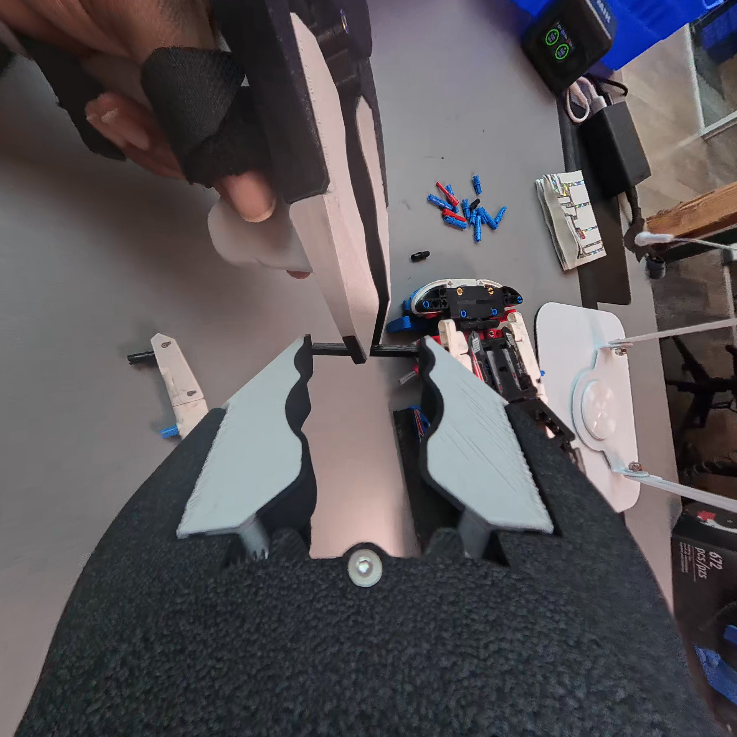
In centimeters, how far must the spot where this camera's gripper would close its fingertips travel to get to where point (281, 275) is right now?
8.6

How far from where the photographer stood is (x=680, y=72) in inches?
101.78

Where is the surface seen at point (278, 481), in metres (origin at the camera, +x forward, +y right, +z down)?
(0.070, -0.020, 0.026)

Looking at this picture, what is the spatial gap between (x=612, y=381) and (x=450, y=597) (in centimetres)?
40.9

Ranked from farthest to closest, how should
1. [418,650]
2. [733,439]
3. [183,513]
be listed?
[733,439] → [183,513] → [418,650]

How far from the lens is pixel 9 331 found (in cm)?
14.0

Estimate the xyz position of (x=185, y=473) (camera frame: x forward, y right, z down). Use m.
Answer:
(0.072, -0.043, 0.024)

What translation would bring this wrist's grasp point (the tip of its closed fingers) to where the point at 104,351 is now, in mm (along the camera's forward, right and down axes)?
(2, -132, 6)

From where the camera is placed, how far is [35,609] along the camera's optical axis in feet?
0.444

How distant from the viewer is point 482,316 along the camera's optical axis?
22.9 cm

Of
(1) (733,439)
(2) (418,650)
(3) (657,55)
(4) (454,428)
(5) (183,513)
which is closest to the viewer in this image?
(2) (418,650)

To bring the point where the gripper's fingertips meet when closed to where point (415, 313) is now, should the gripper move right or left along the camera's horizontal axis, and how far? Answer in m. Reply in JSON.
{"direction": "right", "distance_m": 0.033}

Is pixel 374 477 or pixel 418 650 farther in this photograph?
pixel 374 477

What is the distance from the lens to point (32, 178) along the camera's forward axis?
0.148 metres

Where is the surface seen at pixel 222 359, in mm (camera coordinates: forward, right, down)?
(179, -84, -5)

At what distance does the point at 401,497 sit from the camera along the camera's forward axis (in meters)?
0.225

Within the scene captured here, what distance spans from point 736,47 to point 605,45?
4861 millimetres

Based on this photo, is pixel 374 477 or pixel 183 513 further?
pixel 374 477

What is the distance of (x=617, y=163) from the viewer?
381mm

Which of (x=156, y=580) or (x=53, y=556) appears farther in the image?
(x=53, y=556)

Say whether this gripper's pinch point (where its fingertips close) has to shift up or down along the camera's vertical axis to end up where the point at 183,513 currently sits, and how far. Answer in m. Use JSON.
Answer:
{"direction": "down", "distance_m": 0.044}

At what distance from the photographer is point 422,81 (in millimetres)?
272

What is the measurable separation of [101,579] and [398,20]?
40.3 centimetres

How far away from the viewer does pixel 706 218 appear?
5.685 ft

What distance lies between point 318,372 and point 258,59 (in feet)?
0.499

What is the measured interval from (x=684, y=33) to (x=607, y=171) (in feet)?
14.322

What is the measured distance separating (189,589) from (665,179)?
3330 millimetres
